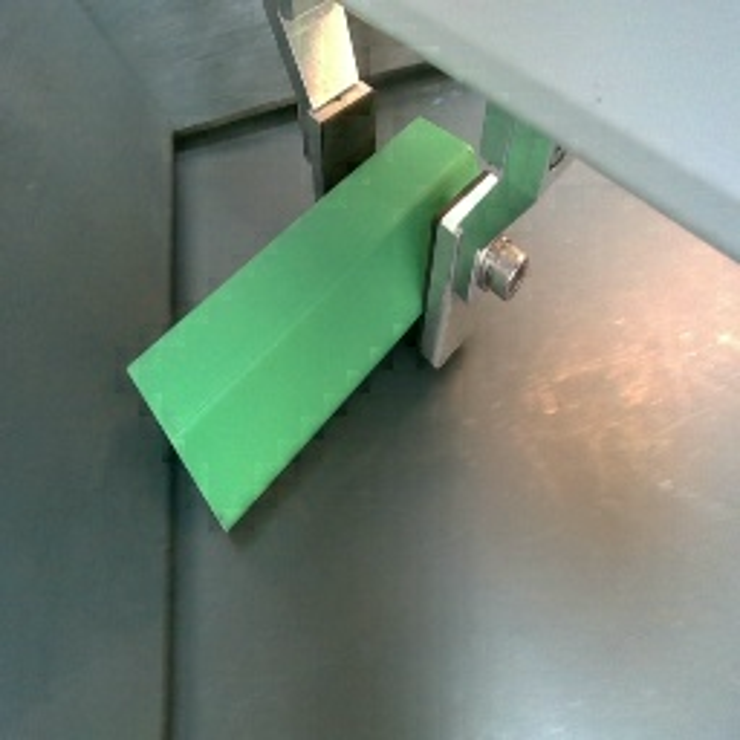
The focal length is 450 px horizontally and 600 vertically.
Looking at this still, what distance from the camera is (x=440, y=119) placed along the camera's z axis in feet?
0.691

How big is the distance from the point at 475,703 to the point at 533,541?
34 mm

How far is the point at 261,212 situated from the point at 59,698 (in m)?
0.141

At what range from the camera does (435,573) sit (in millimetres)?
114

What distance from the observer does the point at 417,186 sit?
0.135 m

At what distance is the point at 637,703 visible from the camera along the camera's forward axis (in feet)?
0.322

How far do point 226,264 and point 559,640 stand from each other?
0.467ft

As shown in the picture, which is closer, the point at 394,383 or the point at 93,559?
the point at 93,559

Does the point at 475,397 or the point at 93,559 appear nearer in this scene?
the point at 93,559

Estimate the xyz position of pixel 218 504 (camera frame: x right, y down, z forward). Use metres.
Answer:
(-0.037, 0.025, 0.116)

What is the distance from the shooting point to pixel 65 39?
17.6 cm

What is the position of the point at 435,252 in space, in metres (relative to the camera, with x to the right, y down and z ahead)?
(0.020, -0.024, 0.123)

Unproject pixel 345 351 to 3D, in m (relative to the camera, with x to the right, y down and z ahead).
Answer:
(-0.004, -0.005, 0.128)

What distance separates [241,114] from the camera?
0.211 m

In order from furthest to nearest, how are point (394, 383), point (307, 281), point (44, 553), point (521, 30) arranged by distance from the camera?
point (394, 383) → point (307, 281) → point (44, 553) → point (521, 30)

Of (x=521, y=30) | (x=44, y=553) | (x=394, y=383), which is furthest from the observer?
(x=394, y=383)

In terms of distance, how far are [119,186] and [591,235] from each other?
0.173m

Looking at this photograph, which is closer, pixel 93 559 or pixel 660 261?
pixel 93 559

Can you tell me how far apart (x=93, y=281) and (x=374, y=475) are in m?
0.093

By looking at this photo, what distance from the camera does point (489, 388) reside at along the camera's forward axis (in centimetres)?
13.9

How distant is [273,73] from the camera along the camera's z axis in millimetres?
210

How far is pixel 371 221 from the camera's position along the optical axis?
129 mm

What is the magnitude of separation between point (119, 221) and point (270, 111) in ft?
0.296
